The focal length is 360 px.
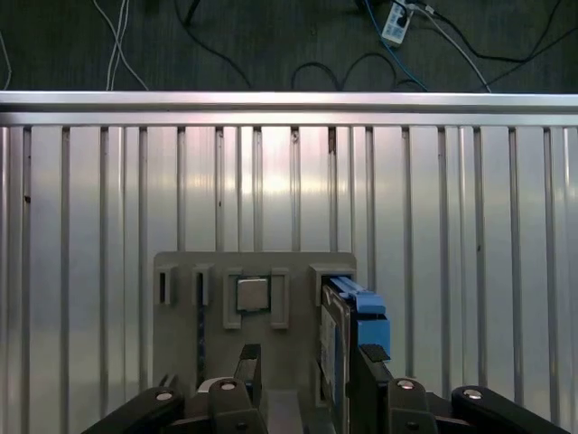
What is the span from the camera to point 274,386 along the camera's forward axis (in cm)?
36.5

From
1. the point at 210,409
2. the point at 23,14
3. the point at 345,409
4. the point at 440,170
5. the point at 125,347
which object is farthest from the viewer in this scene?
the point at 23,14

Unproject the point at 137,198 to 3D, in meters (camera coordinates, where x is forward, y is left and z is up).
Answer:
(0.374, 0.156, 0.024)

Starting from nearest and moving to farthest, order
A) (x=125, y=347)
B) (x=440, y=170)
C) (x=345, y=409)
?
(x=345, y=409) < (x=125, y=347) < (x=440, y=170)

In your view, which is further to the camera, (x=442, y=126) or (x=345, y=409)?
(x=442, y=126)

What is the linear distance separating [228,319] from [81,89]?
47.22 inches

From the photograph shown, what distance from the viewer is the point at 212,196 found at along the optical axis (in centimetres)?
37.7

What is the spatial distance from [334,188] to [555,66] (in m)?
1.39

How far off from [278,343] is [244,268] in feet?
0.28

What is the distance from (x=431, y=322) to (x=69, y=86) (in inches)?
52.93

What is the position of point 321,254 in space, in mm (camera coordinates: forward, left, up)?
(372, -35, -35)

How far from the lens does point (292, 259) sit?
369 mm

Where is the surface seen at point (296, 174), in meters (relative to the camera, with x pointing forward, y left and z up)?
(0.384, -0.011, 0.049)

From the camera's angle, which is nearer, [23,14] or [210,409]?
[210,409]

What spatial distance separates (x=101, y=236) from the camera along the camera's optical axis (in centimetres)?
37.2

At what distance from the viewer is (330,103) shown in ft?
1.26

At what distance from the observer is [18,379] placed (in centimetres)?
36.3

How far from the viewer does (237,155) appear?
0.38 m

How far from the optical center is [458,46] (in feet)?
4.14

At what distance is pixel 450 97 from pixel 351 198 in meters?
0.15

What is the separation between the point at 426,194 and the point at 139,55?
3.878 feet

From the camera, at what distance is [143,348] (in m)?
0.37

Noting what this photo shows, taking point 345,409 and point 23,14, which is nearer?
point 345,409
